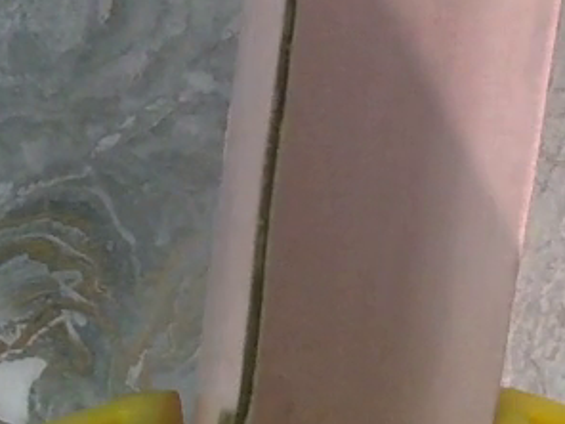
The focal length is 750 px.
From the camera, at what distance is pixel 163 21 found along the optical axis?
8.27 inches

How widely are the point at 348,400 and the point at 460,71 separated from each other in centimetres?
3.4

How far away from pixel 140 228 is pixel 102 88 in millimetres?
41

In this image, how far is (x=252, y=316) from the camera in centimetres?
7.2

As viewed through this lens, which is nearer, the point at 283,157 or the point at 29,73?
the point at 283,157

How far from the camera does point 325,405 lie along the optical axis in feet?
0.244

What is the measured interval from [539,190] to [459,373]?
0.466ft

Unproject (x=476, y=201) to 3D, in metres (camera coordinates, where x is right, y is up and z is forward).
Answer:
(0.019, 0.001, 0.074)

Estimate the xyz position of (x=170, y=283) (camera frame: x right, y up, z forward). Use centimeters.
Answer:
(-3.2, -2.0, 21.7)

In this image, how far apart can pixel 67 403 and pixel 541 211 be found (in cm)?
14.6

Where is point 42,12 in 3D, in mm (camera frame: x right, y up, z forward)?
(-69, 57, 213)

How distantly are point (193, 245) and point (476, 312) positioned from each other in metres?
0.147

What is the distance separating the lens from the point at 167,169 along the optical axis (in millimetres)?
214

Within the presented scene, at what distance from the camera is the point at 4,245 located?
0.221 m

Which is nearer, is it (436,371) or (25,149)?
(436,371)

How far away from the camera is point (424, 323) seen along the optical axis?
0.246ft

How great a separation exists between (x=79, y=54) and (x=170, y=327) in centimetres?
8.2

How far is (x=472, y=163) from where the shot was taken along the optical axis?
0.074 metres

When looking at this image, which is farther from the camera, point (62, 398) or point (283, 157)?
point (62, 398)

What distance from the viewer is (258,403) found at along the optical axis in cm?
7.3

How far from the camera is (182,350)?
0.219 m
